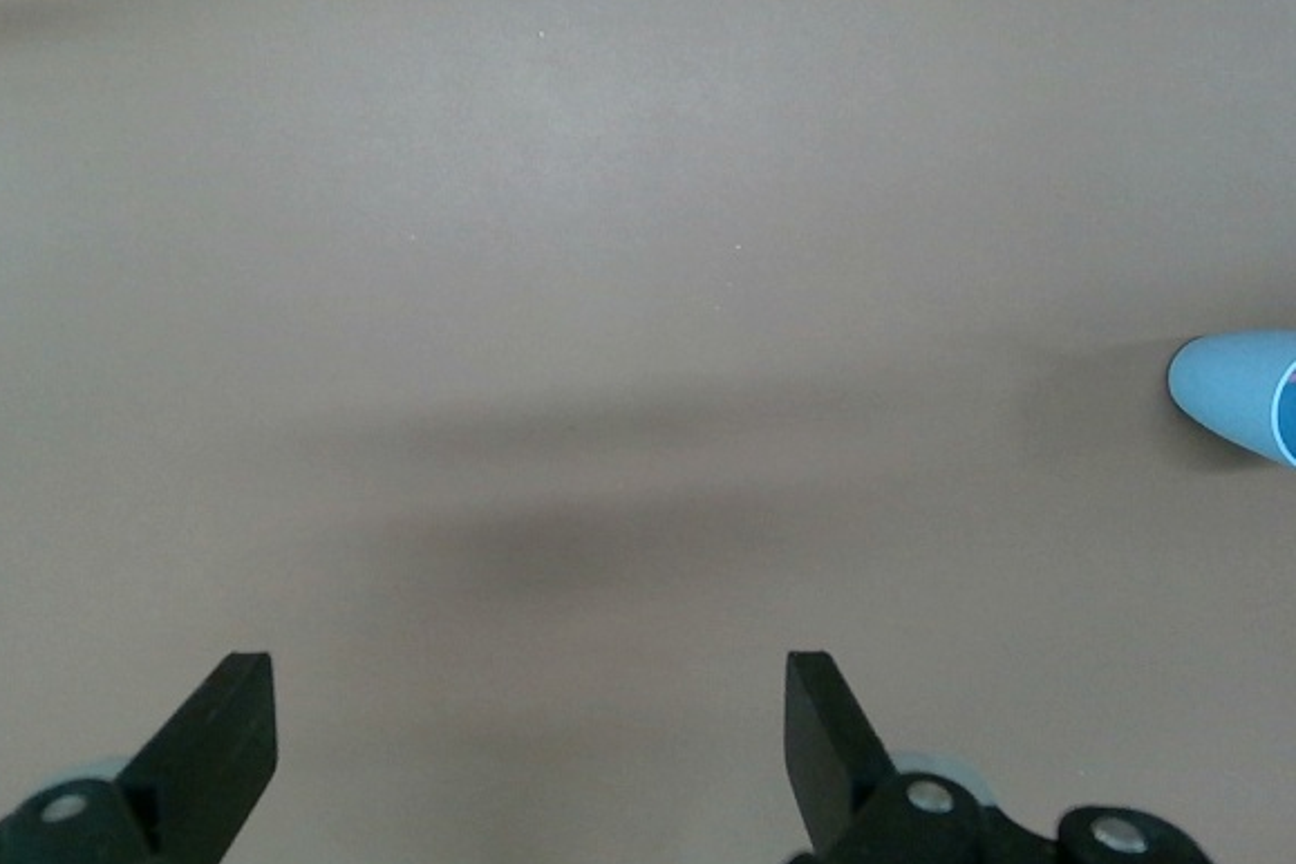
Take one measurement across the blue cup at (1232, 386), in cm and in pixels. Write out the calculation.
Real size ≈ 6.5 cm
Edge pixels: (1232, 334), (1232, 442)
Size in the image = 442 − 334 = 108 px
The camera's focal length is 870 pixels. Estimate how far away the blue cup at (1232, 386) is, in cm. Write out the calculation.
Depth = focal length × real size / size in the image = 870 × 6.5 / 108 = 52.4 cm
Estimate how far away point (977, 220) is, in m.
0.543
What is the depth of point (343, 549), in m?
0.578
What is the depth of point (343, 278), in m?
0.550
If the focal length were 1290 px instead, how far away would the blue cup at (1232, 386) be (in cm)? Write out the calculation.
Depth = focal length × real size / size in the image = 1290 × 6.5 / 108 = 77.6 cm
